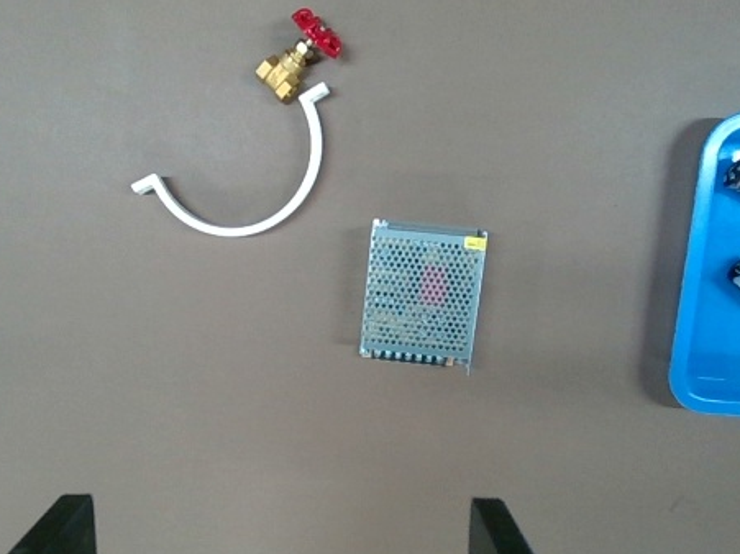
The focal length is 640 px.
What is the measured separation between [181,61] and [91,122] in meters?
0.10

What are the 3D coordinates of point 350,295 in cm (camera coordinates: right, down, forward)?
(-2.0, 1.8, 60.3)

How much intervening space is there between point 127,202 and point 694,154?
1.705 ft

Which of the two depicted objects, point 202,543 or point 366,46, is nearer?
point 366,46

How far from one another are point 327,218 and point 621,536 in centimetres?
42.6

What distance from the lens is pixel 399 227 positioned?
1.897 feet

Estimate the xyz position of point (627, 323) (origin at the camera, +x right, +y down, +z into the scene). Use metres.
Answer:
(0.238, 0.044, 0.608)

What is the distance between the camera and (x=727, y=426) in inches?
24.52

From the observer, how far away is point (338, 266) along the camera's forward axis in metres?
0.60

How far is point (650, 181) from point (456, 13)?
0.23 metres

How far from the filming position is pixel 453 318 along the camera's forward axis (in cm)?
56.9

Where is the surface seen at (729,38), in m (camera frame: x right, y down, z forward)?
(0.308, -0.206, 0.574)

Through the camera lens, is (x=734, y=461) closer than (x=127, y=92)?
No

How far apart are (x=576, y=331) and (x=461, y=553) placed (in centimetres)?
25.0

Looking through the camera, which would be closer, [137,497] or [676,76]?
[676,76]

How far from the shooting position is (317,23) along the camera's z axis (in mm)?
533

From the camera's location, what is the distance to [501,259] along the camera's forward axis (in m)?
0.60

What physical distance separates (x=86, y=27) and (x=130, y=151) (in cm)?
11.8

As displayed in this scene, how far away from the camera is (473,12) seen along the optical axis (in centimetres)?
56.9

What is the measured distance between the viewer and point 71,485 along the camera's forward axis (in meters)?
0.63

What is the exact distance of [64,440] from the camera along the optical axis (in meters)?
0.62
